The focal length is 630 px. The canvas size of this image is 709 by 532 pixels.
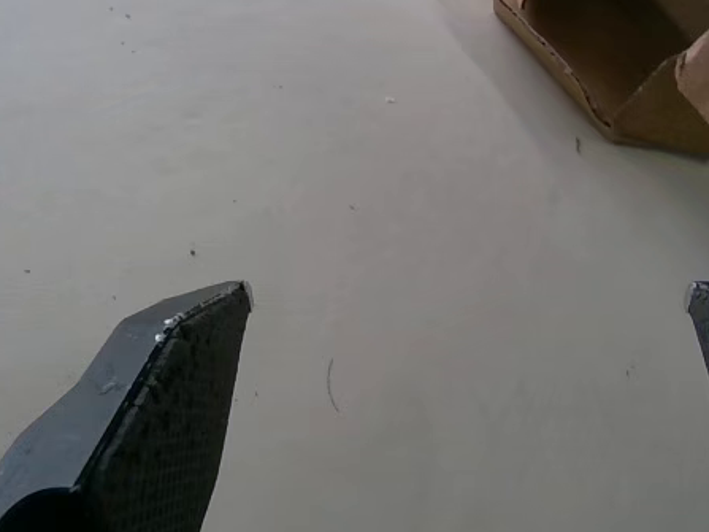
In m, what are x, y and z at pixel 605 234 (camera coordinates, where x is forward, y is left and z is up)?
(0.160, -0.066, 0.008)

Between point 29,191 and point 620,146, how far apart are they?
151 mm

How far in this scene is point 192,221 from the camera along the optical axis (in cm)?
14.1

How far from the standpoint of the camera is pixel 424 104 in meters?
0.17

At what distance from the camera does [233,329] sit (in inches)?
4.05

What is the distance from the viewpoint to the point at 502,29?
0.18 meters

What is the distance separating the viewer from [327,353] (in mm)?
133

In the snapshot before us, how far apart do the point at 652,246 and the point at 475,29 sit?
0.08 m

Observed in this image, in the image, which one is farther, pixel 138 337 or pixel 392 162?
pixel 392 162

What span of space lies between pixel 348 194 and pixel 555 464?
0.08m

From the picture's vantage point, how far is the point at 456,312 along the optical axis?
143mm

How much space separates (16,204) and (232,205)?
0.144 ft

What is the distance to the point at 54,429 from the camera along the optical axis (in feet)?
0.21

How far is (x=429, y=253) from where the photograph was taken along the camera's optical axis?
149 mm

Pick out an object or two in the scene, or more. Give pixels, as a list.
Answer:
- box [698, 10]

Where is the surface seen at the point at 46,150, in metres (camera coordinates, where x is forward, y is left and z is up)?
(0.143, 0.067, 0.026)

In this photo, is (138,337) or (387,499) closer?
(138,337)
